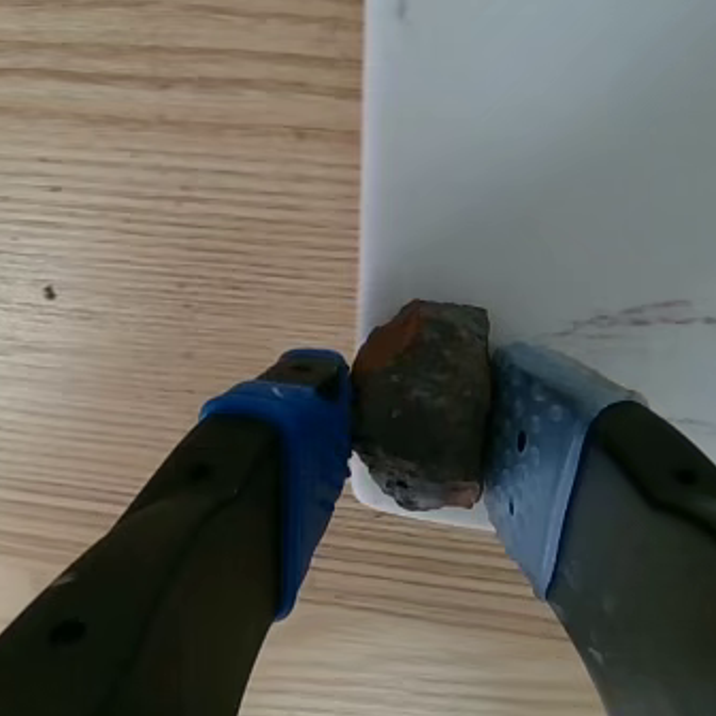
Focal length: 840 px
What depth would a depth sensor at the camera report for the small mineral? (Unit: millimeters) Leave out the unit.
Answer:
124
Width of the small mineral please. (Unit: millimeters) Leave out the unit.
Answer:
21
